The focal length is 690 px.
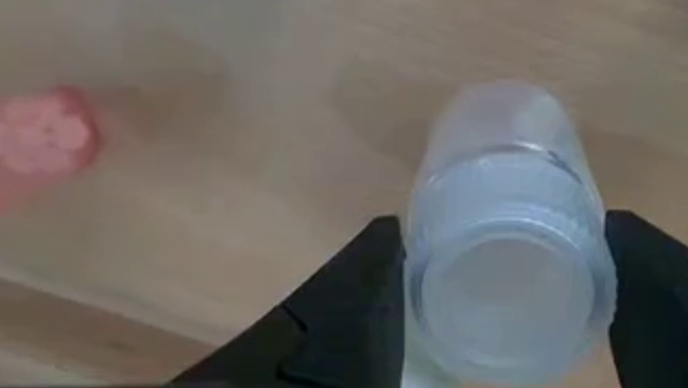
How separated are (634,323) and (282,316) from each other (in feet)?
0.144

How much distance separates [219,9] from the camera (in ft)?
0.529

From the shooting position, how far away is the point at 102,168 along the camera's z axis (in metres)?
0.182

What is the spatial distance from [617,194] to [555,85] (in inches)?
1.17

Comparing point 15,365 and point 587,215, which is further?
point 15,365

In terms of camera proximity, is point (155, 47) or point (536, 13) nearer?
point (536, 13)

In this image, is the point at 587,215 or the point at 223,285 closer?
the point at 587,215

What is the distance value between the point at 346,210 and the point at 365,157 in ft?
0.047

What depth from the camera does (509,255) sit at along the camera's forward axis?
8.9 centimetres

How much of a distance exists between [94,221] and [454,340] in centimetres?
12.2

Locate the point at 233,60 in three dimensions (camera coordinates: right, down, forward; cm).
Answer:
(-2.6, -3.2, 16.5)

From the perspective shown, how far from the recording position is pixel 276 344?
0.226 feet

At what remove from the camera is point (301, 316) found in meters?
0.074

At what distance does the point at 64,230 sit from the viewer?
191 millimetres

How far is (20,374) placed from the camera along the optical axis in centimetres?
40.8

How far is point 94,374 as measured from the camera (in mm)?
396

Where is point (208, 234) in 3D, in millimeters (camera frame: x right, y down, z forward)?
(-33, 10, 181)
